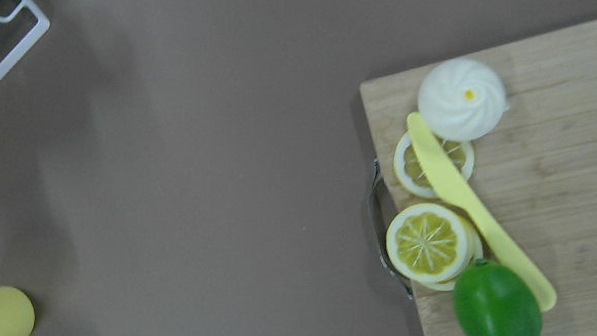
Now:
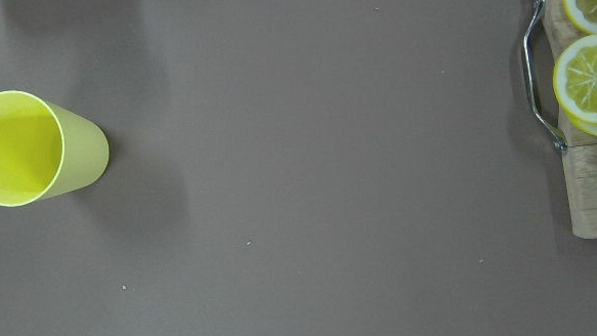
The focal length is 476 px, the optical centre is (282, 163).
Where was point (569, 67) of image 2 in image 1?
[399, 234]
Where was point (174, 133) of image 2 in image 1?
[85, 295]
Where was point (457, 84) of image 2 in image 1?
[317, 239]
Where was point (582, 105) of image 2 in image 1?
[413, 267]
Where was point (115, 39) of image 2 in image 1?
[27, 216]
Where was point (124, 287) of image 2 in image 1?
out of view
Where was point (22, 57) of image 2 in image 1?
out of view
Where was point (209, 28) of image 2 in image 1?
[102, 201]
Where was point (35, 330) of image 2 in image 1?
out of view
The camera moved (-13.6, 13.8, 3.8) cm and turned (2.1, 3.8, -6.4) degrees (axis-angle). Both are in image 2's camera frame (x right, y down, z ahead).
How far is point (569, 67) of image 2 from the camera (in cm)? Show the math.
Same point in image 1: (399, 234)
Lens distortion: small
Without the rotation = (399, 234) rotated by (-2.1, -3.8, 6.4) degrees = (357, 262)
Disparity in x = 357 - 569 = -212 px
Pixels from centre = 357 - 282 = 75 px
Depth = (focal length * move right - pixels from centre * move ahead) / disparity = (476 * (-13.6) - 75 * 3.8) / (-212) = (-6473.6 - 285) / (-212) = -6758.6 / (-212) = 31.9 cm
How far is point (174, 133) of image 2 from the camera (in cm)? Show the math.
Same point in image 1: (85, 295)
Lens distortion: small
Without the rotation = (85, 295) rotated by (-2.1, -3.8, 6.4) degrees = (29, 293)
Disparity in y = 293 - 133 = 160 px
Pixels from centre = 293 - 163 = 130 px
Depth = (focal length * move down - pixels from centre * move ahead) / disparity = (476 * 13.8 - 130 * 3.8) / 160 = (6568.8 - 494) / 160 = 6074.8 / 160 = 38.0 cm
